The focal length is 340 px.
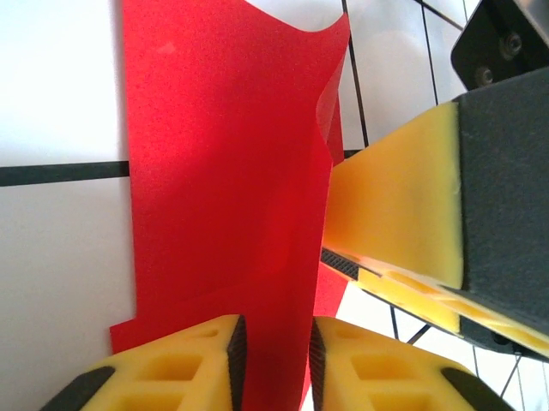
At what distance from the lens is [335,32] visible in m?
0.151

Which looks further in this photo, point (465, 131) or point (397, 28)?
point (397, 28)

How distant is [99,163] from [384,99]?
149 millimetres

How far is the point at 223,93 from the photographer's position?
107 mm

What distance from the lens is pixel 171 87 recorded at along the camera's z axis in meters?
0.095

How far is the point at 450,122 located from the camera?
0.062 m

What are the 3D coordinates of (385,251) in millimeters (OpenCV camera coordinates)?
(22, 8, 66)

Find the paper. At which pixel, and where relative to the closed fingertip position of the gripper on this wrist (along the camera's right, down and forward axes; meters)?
[223, 171], offset (-0.016, -0.045, 0.010)

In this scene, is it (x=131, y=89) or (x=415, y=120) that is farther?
(x=131, y=89)

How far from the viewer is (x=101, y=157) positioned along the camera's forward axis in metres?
0.081

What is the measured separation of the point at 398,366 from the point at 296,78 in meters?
0.105

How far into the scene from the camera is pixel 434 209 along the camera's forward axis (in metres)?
0.059

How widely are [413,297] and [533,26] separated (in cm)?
9.7

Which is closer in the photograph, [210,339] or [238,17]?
[210,339]

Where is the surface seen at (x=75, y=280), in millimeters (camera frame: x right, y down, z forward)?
(-44, 16, 75)

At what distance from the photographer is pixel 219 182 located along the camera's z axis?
0.335 feet

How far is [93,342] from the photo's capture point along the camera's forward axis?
0.077 m
